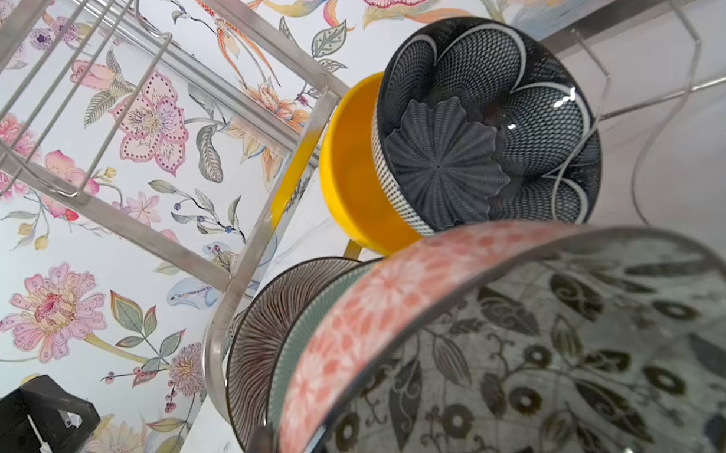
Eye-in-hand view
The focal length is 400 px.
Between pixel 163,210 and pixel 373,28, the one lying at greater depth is pixel 163,210.
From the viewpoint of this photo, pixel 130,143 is 25 inches away.
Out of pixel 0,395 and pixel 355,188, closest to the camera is pixel 355,188.
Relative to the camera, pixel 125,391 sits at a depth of 25 inches.
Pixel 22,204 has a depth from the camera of 22 inches.
